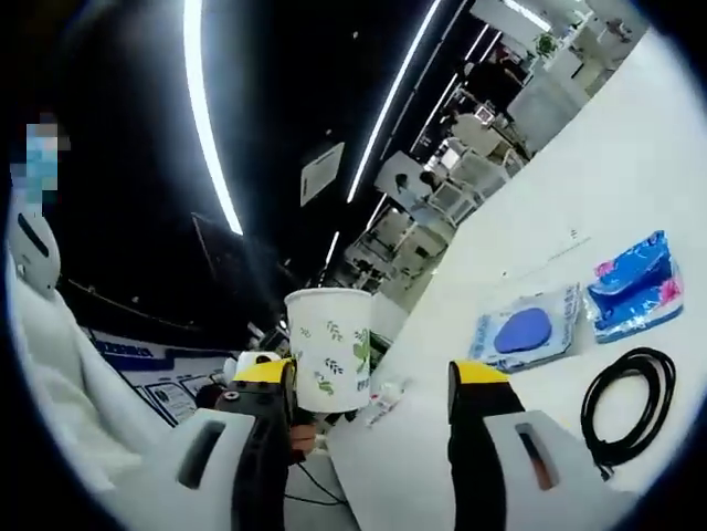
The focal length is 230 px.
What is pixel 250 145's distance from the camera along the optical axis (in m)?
2.12

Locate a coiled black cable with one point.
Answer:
(624, 409)

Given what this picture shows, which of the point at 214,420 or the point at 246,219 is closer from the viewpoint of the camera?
the point at 214,420

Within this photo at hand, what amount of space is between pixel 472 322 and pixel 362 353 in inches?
15.97

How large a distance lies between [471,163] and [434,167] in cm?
147.7

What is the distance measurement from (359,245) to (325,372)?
569.9 cm

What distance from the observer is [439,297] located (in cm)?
77.4

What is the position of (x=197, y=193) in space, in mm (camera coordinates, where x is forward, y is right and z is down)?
(1914, -1754, -693)

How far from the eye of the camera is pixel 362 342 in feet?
0.49

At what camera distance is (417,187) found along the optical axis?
132.30 inches

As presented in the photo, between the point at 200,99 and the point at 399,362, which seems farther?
the point at 200,99

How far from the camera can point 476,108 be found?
8.130ft

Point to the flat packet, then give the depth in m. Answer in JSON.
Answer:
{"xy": [528, 330], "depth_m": 0.273}

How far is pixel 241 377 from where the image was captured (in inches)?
3.24

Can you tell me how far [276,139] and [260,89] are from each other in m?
0.76

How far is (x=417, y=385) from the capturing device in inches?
18.54

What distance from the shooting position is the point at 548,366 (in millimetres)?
203

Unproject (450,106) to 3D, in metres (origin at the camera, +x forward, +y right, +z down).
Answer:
(2.665, 1.226, -2.184)

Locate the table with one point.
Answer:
(573, 177)
